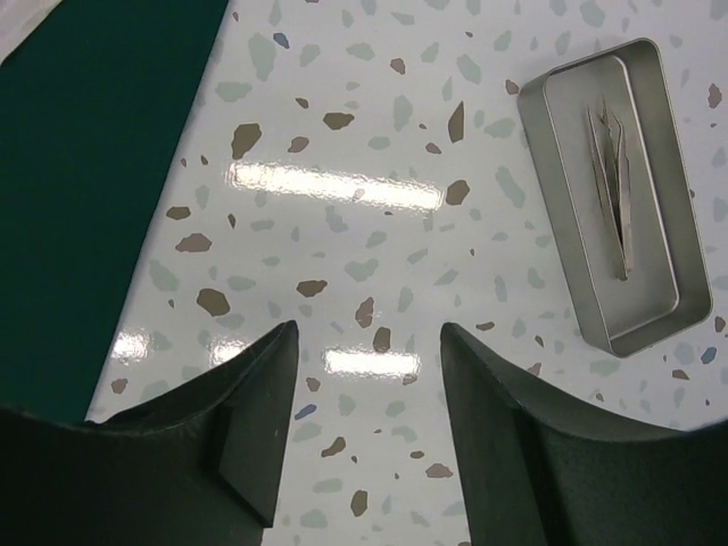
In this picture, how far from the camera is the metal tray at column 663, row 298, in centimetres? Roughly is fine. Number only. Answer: 34
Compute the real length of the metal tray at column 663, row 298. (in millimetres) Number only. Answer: 204
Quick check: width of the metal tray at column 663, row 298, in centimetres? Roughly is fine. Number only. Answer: 10
